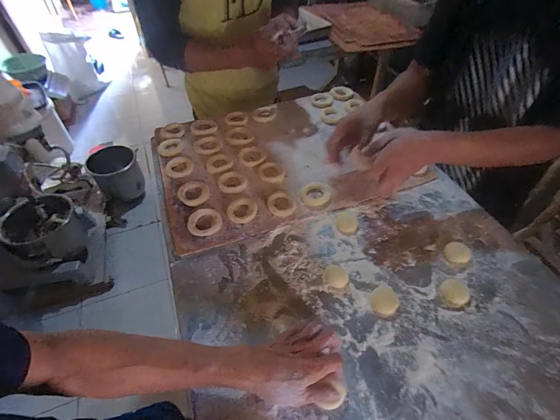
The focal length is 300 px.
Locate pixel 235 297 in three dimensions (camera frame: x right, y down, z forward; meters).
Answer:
(-0.075, 0.145, 0.493)

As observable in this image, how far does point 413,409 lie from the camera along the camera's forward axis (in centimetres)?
38.9

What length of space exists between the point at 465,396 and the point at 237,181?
1.757ft

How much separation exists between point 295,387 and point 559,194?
4.969ft

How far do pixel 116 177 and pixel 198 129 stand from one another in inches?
49.23

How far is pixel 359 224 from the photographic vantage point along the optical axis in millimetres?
593

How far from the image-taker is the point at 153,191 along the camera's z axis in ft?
6.14

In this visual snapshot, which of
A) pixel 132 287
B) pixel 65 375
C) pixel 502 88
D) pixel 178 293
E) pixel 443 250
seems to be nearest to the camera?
pixel 65 375

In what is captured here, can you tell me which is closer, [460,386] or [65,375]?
[65,375]

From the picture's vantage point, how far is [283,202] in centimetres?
61.2

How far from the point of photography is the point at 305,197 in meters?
0.63

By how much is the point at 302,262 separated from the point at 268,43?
1.846 ft

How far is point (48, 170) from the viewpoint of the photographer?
1.88m

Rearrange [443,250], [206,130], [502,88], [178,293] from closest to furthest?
[178,293] → [443,250] → [502,88] → [206,130]

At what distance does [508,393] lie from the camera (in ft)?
1.32

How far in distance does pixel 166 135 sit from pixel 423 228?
25.54 inches

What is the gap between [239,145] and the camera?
731 millimetres

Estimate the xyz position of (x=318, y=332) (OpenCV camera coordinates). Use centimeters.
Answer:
(5.4, 17.2, 41.2)

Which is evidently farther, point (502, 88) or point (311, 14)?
point (311, 14)

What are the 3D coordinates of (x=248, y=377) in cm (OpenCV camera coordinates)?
(-3.8, 20.1, 35.4)

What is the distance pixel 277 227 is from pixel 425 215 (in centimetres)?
30.7

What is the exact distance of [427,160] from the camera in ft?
1.77

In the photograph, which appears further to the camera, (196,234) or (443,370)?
(196,234)
